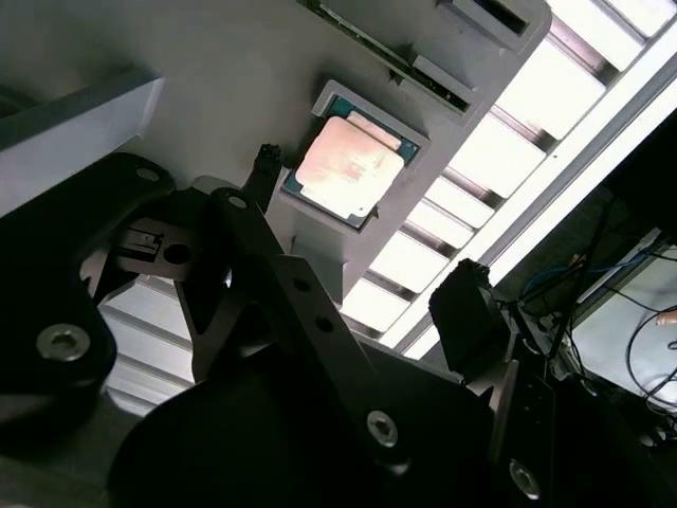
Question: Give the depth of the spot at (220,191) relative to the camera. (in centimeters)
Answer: It's about 10.8 cm away.

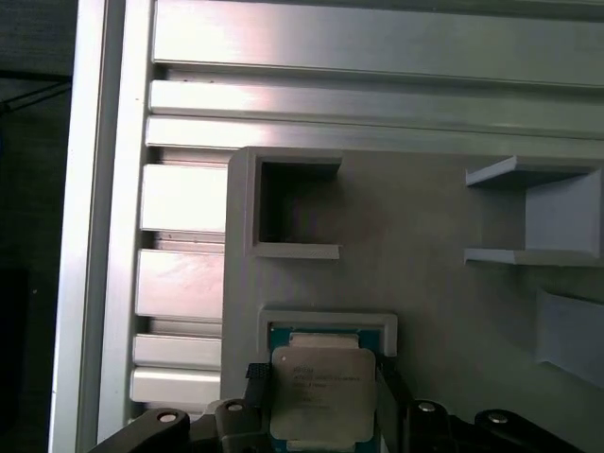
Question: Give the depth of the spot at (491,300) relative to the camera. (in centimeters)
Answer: It's about 16.8 cm away.

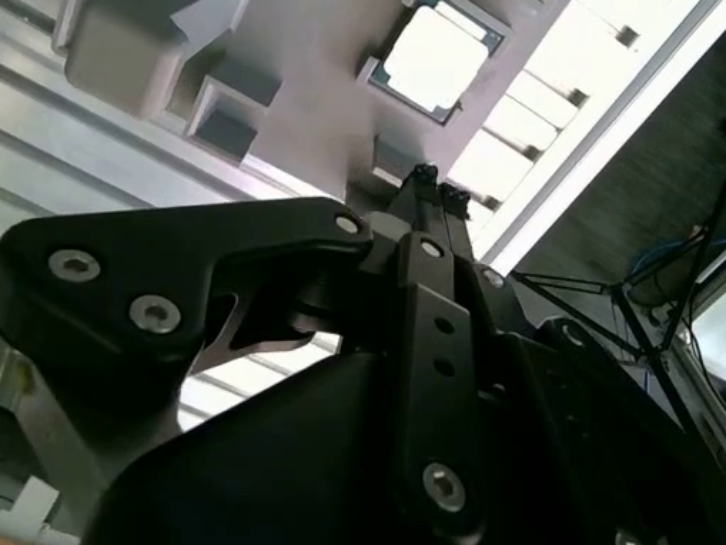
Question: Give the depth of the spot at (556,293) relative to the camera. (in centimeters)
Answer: It's about 131.0 cm away.

